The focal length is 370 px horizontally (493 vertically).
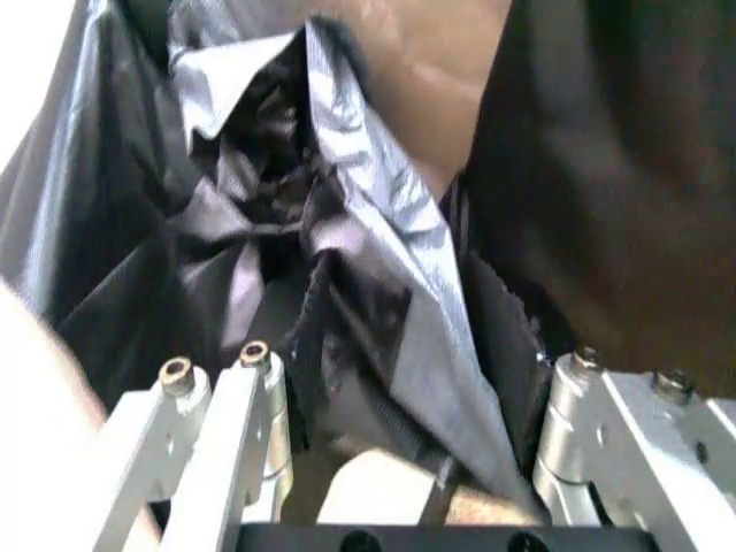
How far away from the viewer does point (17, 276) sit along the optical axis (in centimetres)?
13.1

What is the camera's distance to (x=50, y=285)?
0.137 m

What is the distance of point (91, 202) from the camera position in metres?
0.156

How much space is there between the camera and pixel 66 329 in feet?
0.472

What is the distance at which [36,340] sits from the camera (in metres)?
0.130

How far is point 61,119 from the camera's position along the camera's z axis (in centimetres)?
14.7

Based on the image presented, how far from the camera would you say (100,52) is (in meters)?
0.165

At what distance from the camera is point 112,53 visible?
174 mm

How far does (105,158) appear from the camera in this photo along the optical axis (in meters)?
0.163
